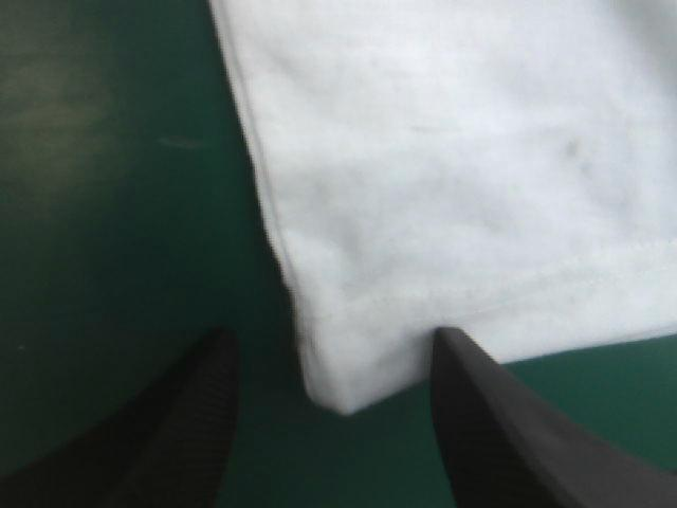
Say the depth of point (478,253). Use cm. 12.4 cm
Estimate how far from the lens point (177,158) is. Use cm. 10.5 cm
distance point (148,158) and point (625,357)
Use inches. 5.1 in
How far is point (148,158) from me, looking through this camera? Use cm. 10.5 cm
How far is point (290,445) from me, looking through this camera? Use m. 0.139 m
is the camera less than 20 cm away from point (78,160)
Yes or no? yes
